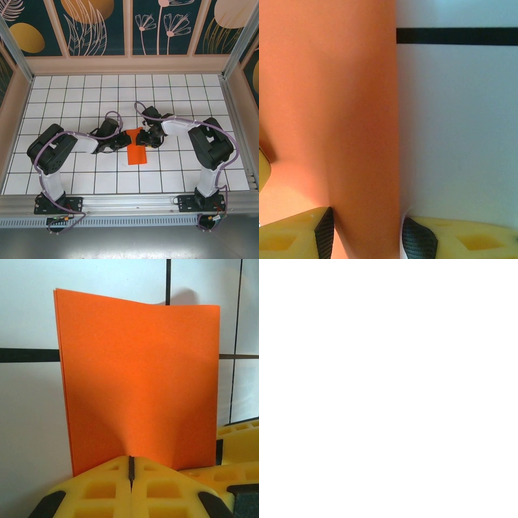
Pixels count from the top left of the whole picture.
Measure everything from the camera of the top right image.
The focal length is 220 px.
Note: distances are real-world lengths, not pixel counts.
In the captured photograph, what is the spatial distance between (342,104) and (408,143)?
24 millimetres

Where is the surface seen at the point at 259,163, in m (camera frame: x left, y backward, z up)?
(0.053, -0.087, -0.014)

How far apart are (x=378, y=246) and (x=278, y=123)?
6.2 cm

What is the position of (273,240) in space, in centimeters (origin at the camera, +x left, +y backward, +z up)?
(3.6, -6.7, -3.5)

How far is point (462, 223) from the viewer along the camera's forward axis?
74mm

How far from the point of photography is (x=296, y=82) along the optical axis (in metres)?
0.073

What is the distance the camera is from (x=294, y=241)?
0.062 m

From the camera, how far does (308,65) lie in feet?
0.227

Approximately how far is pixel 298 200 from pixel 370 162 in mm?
46

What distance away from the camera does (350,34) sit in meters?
0.060

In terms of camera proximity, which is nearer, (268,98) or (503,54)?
(503,54)

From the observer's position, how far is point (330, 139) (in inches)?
3.00

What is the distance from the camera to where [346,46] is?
2.44 inches

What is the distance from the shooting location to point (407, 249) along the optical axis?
0.082 meters

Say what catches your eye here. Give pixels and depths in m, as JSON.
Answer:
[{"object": "thin bright orange-red paper sheet", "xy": [332, 109], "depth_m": 0.071}]

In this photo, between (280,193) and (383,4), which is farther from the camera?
(280,193)

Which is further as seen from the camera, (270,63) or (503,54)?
(270,63)
